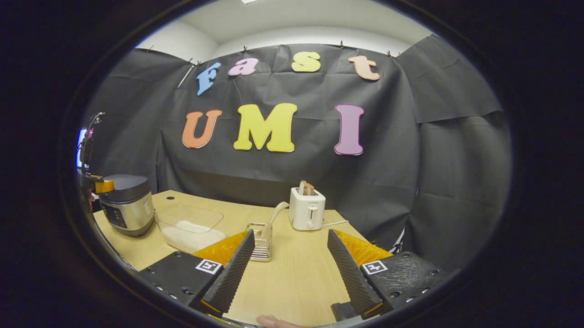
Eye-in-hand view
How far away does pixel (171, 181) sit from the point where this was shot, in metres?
Approximately 0.892 m

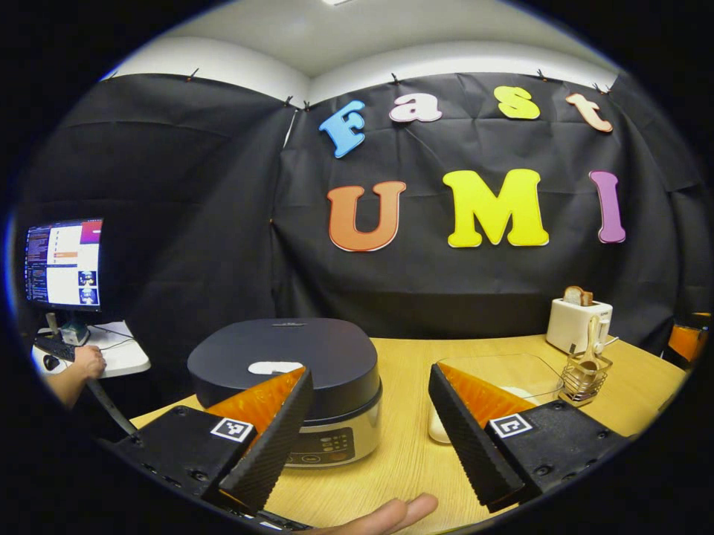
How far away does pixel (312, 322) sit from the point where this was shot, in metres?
Approximately 0.321 m

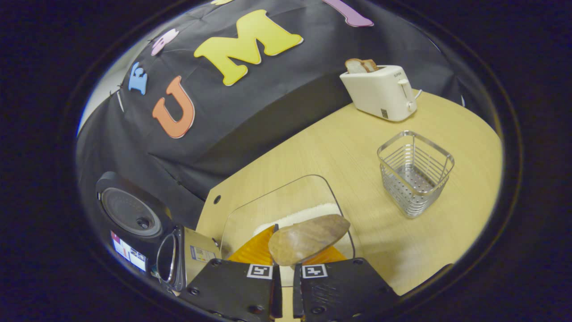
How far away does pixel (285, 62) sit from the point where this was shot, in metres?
Approximately 0.366 m

